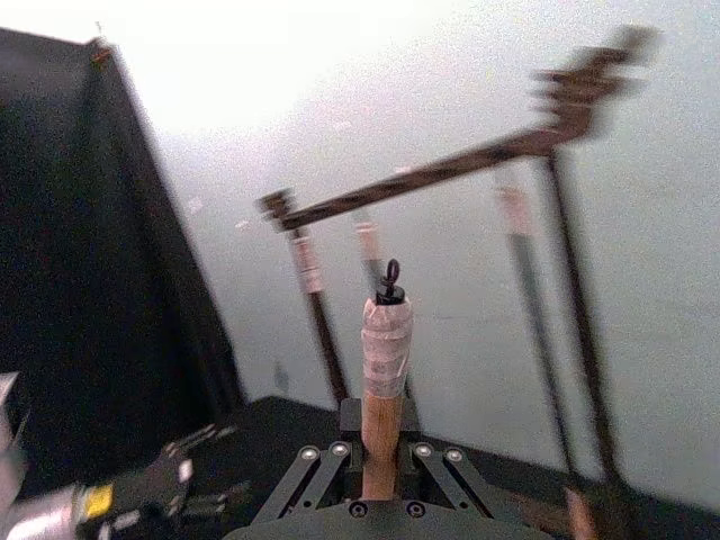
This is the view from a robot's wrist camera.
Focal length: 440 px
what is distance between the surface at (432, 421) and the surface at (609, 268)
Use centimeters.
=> About 33.1 centimeters.
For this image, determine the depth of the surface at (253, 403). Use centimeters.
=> About 93.6 centimeters from the camera.
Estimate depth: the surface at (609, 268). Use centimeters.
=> Close to 38.4 centimeters.
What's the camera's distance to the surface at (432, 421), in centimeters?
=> The depth is 61.1 centimeters.
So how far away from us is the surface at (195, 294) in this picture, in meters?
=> It's roughly 1.036 meters from the lens.
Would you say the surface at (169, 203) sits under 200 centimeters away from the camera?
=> yes
